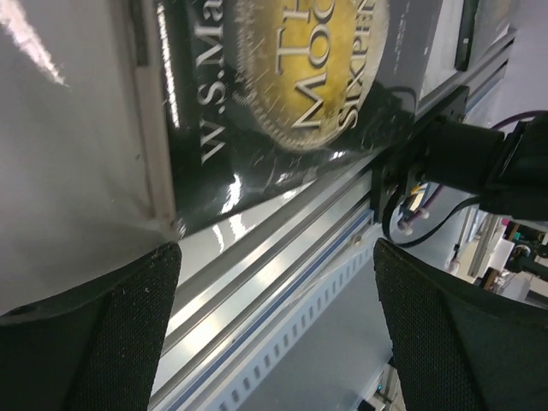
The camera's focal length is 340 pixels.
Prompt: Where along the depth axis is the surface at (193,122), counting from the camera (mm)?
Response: Close to 115 mm.

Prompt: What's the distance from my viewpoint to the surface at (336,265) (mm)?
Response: Depth: 284 mm.

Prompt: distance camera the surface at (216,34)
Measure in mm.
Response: Estimated at 109 mm.

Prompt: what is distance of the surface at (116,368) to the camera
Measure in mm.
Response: About 94 mm.

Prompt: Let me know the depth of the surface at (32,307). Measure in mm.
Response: Somewhere near 82 mm.

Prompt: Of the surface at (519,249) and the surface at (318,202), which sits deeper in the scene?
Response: The surface at (519,249) lies farther out.

